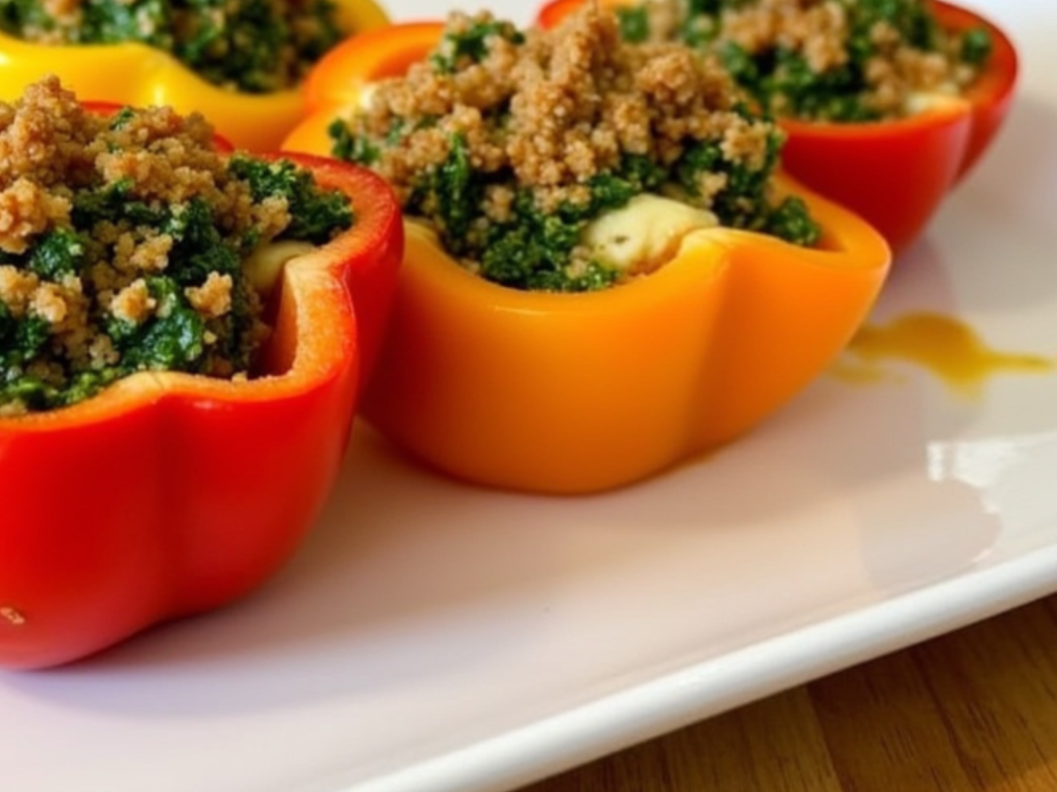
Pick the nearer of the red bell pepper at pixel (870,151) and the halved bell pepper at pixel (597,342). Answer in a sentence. The halved bell pepper is closer.
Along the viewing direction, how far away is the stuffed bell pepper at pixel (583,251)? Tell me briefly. Estimated at 0.410 metres.
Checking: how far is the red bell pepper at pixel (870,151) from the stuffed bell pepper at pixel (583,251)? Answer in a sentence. They're about 0.084 metres apart.
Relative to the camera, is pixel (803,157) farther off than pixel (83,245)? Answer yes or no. Yes
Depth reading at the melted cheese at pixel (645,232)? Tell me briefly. About 0.411 metres.
